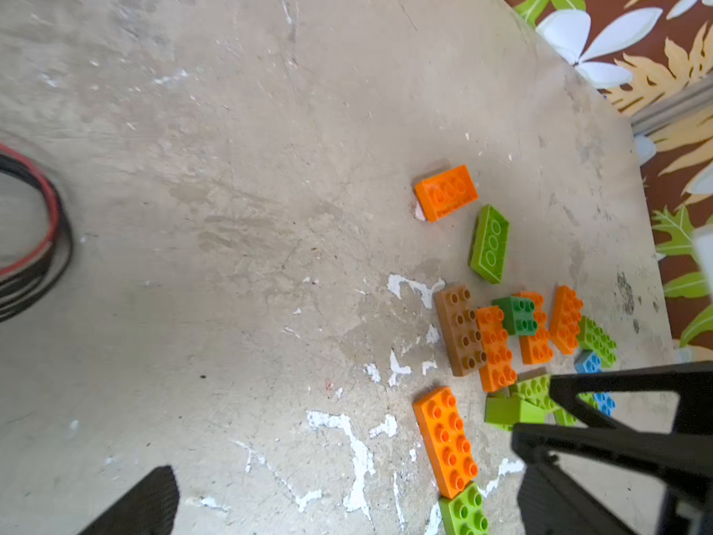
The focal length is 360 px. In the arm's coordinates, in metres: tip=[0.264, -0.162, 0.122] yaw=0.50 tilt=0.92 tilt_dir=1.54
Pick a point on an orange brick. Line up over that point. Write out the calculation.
Orange brick: pixel (445, 440)
Going straight down, the gripper lands at: (235, 443)
Offset right in the picture ≈ 0.139 m
Offset up in the picture ≈ -0.006 m
Picture right, in the arm's axes = (cos(yaw), sin(yaw)) = (cos(0.50), sin(0.50)) = (0.878, 0.479)
Picture up, in the arm's axes = (-sin(yaw), cos(yaw)) = (-0.479, 0.878)
Move = offset right * picture right + offset up * picture up = 0.139 * (0.878, 0.479) + (-0.006) * (-0.479, 0.878) = (0.125, 0.061) m
New position = tip + move = (0.264, -0.162) + (0.125, 0.061) = (0.389, -0.101) m
Length of the move = sqrt(0.125^2 + 0.061^2) = 0.139 m
Lined up before the move (within 0.02 m)? 0.139 >= 0.02, so no
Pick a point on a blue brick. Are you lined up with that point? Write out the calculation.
Blue brick: pixel (589, 360)
Going straight down, the gripper lands at: (235, 443)
Offset right in the picture ≈ 0.373 m
Offset up in the picture ≈ 0.056 m
Picture right, in the arm's axes = (cos(yaw), sin(yaw)) = (cos(0.50), sin(0.50)) = (0.878, 0.479)
Picture up, in the arm's axes = (-sin(yaw), cos(yaw)) = (-0.479, 0.878)
Move = offset right * picture right + offset up * picture up = 0.373 * (0.878, 0.479) + 0.056 * (-0.479, 0.878) = (0.301, 0.228) m
New position = tip + move = (0.264, -0.162) + (0.301, 0.228) = (0.565, 0.066) m
Length of the move = sqrt(0.301^2 + 0.228^2) = 0.378 m
Lined up (within 0.02 m)? 0.378 >= 0.02, so no
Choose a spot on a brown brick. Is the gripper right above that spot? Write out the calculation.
Brown brick: pixel (458, 330)
Going straight down, the gripper lands at: (235, 443)
Offset right in the picture ≈ 0.163 m
Offset up in the picture ≈ 0.068 m
Picture right, in the arm's axes = (cos(yaw), sin(yaw)) = (cos(0.50), sin(0.50)) = (0.878, 0.479)
Picture up, in the arm's axes = (-sin(yaw), cos(yaw)) = (-0.479, 0.878)
Move = offset right * picture right + offset up * picture up = 0.163 * (0.878, 0.479) + 0.068 * (-0.479, 0.878) = (0.111, 0.138) m
New position = tip + move = (0.264, -0.162) + (0.111, 0.138) = (0.375, -0.024) m
Length of the move = sqrt(0.111^2 + 0.138^2) = 0.177 m
Lined up (within 0.02 m)? 0.177 >= 0.02, so no
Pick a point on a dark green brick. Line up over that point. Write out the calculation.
Dark green brick: pixel (516, 316)
Going straight down, the gripper lands at: (235, 443)
Offset right in the picture ≈ 0.231 m
Offset up in the picture ≈ 0.085 m
Picture right, in the arm's axes = (cos(yaw), sin(yaw)) = (cos(0.50), sin(0.50)) = (0.878, 0.479)
Picture up, in the arm's axes = (-sin(yaw), cos(yaw)) = (-0.479, 0.878)
Move = offset right * picture right + offset up * picture up = 0.231 * (0.878, 0.479) + 0.085 * (-0.479, 0.878) = (0.162, 0.185) m
New position = tip + move = (0.264, -0.162) + (0.162, 0.185) = (0.426, 0.023) m
Length of the move = sqrt(0.162^2 + 0.185^2) = 0.246 m
Lined up before the move (within 0.02 m)? 0.246 >= 0.02, so no
